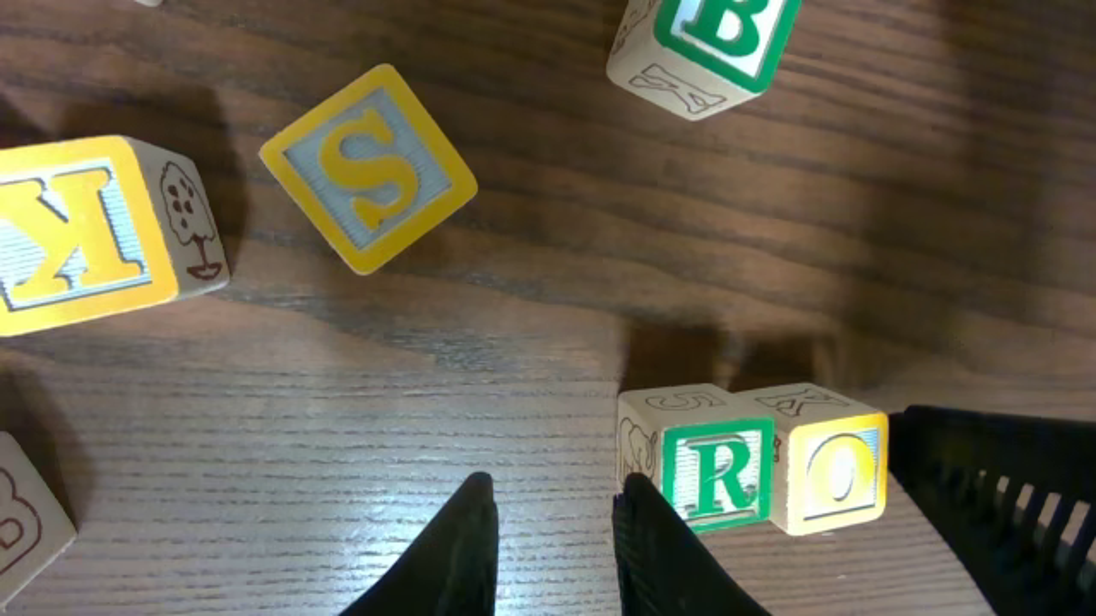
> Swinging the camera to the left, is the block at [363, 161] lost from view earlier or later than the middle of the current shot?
Later.
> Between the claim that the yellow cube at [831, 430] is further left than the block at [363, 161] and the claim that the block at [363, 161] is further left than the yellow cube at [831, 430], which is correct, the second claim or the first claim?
The second claim.
